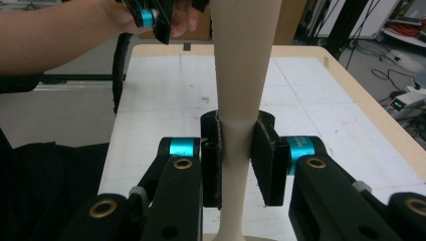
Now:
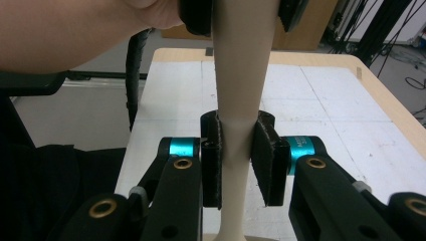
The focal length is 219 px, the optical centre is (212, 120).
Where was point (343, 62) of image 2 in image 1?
[311, 52]
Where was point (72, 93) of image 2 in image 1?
[48, 96]
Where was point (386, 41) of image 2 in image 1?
[351, 36]
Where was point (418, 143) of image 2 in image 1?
[376, 119]
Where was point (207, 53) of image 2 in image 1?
[185, 48]
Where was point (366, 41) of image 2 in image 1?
[333, 36]
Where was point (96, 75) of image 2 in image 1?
[73, 78]
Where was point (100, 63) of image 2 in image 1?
[76, 66]
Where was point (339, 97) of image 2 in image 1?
[308, 83]
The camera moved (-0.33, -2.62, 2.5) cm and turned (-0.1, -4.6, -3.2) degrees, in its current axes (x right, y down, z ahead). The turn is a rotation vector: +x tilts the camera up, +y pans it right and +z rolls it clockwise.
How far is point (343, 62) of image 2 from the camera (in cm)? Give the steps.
Same point in image 1: (311, 52)
Lens distortion: small
With the camera's turn undone = (311, 52) rotated by (0.1, 4.6, 3.2) degrees = (337, 55)
Parallax in y = 55 - 62 = -7 px, too small to triangulate
Estimated depth ≈ 62.8 cm
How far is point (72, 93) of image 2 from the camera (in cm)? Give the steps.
Same point in image 1: (48, 96)
Lens distortion: small
With the camera's turn undone = (48, 96) rotated by (0.1, 4.6, 3.2) degrees = (75, 89)
Parallax in y = 89 - 93 = -4 px, too small to triangulate
Estimated depth ≈ 143.2 cm
